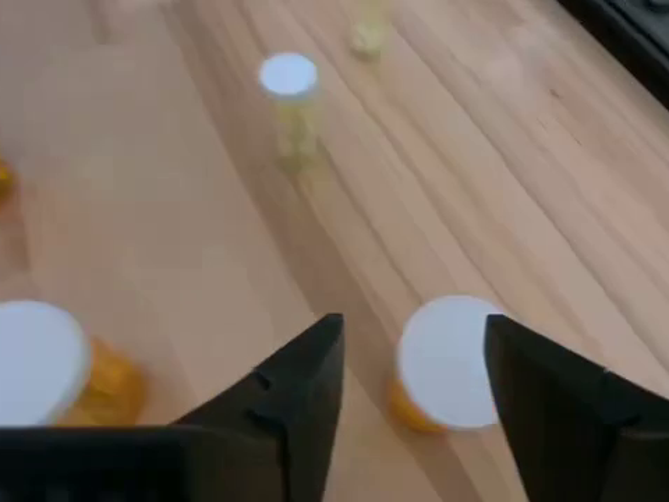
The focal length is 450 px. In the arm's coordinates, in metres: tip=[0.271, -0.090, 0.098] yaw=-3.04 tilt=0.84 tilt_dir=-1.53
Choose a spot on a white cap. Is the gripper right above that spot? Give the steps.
White cap: at (441, 357)
Spot straight below the gripper: (402, 375)
Offset right in the image ≈ 0.014 m
Offset up in the image ≈ 0.006 m
Image right, in the arm's axes = (cos(yaw), sin(yaw)) = (cos(-3.04), sin(-3.04)) = (-0.995, -0.101)
Image up, in the arm's axes = (-sin(yaw), cos(yaw)) = (0.101, -0.995)
Move = offset right × image right + offset up × image up = 0.014 × (-0.995, -0.101) + 0.006 × (0.101, -0.995) = (-0.013, -0.007) m
New position = tip + move = (0.271, -0.090) + (-0.013, -0.007) = (0.258, -0.097) m
Distance to move = √((-0.013)² + (-0.007)²) = 0.015 m
Lined up (within 0.02 m)? 0.015 < 0.02, so yes
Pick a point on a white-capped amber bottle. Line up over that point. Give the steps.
White-capped amber bottle: at (289, 71)
Spot straight below the gripper: (402, 375)
Offset right in the image ≈ -0.050 m
Offset up in the image ≈ 0.139 m
Image right, in the arm's axes = (cos(yaw), sin(yaw)) = (cos(-3.04), sin(-3.04)) = (-0.995, -0.101)
Image up, in the arm's axes = (-sin(yaw), cos(yaw)) = (0.101, -0.995)
Move = offset right × image right + offset up × image up = -0.050 × (-0.995, -0.101) + 0.139 × (0.101, -0.995) = (0.064, -0.133) m
New position = tip + move = (0.271, -0.090) + (0.064, -0.133) = (0.335, -0.223) m
Distance to move = √(0.064² + (-0.133)²) = 0.148 m
Lined up already (within 0.02 m)? 0.148 ≥ 0.02, so no
